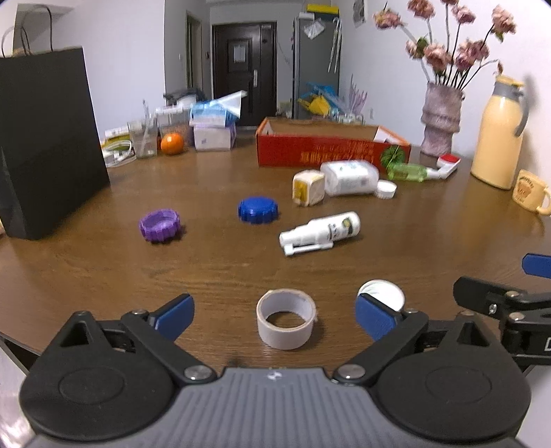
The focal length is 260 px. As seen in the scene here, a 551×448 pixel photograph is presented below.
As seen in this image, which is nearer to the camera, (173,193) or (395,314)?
(395,314)

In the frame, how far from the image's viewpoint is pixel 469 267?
259 millimetres

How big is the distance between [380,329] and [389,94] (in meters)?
1.923

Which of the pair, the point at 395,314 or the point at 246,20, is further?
the point at 246,20

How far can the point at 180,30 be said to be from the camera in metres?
2.528

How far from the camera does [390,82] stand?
1.536 m

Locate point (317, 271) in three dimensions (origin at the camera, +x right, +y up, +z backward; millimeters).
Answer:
(44, -49, -267)

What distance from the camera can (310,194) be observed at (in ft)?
1.247

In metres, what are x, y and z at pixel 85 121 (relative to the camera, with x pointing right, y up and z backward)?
(-0.395, 0.216, -0.409)

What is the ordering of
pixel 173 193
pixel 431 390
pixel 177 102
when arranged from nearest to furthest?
pixel 431 390, pixel 173 193, pixel 177 102

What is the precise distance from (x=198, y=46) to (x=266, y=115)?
1863mm

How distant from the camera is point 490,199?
1.480 ft

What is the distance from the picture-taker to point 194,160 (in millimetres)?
598

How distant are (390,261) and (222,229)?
210 mm

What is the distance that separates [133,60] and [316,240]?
312.5 centimetres

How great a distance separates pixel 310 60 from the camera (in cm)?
273.3

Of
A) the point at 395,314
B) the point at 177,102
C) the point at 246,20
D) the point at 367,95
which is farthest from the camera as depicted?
the point at 246,20

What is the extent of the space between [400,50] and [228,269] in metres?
1.791

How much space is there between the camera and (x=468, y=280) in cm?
12.3

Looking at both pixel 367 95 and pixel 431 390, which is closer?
pixel 431 390

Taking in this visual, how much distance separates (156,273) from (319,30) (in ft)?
11.028

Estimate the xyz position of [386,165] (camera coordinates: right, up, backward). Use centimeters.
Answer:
(23.9, 12.7, -52.0)

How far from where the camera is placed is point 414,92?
4.079ft
